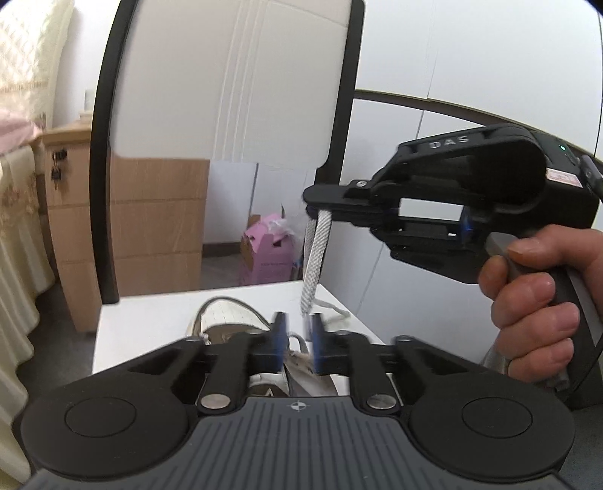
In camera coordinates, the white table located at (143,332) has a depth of 11.4 inches.
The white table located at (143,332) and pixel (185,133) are 9.5 inches apart.
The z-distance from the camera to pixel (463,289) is 18.3 inches.
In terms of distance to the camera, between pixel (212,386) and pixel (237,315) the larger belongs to pixel (237,315).
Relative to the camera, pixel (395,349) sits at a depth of 3.6 inches.
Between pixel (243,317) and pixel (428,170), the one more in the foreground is pixel (428,170).
